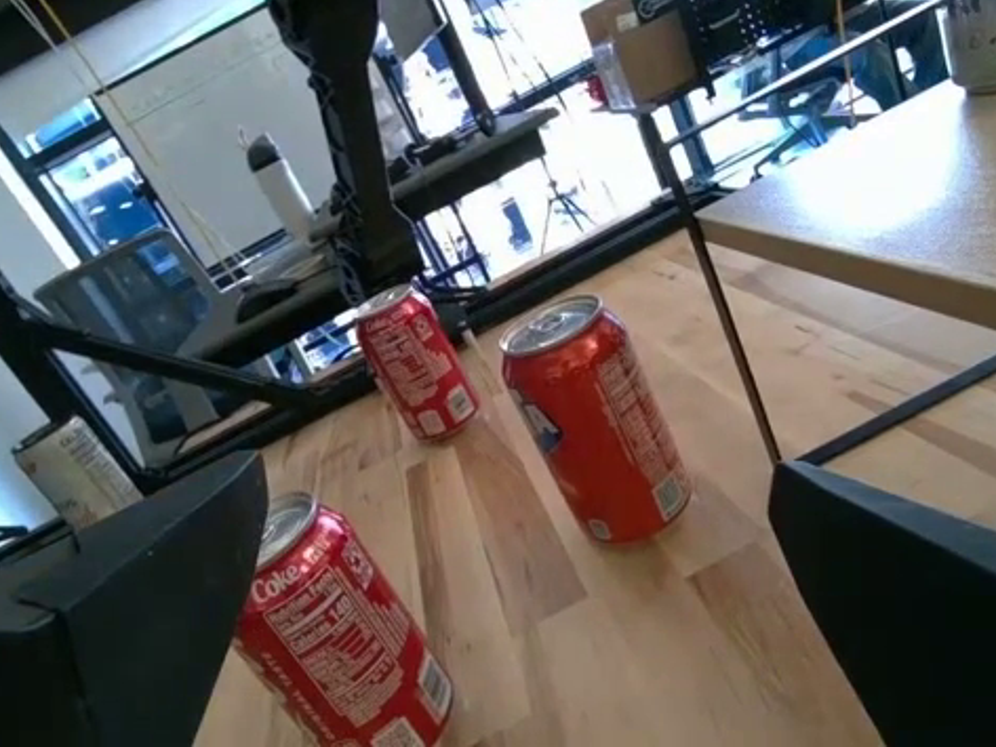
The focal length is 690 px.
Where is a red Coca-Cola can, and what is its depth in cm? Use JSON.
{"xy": [407, 348], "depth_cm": 53.9}
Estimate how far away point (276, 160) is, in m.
1.609
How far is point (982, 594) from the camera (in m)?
0.071
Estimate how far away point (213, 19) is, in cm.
321.7
